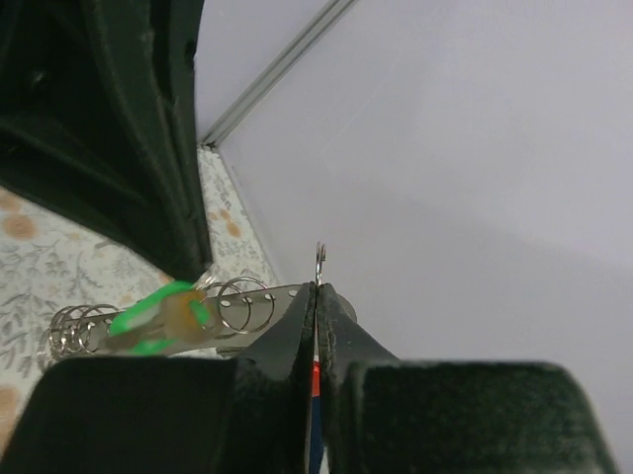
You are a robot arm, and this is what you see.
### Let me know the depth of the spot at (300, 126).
approximately 869 mm

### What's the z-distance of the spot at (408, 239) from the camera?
approximately 736 mm

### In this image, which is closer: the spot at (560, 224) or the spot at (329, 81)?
the spot at (560, 224)

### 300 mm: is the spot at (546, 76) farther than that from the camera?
yes

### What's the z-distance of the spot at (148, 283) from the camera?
approximately 608 mm

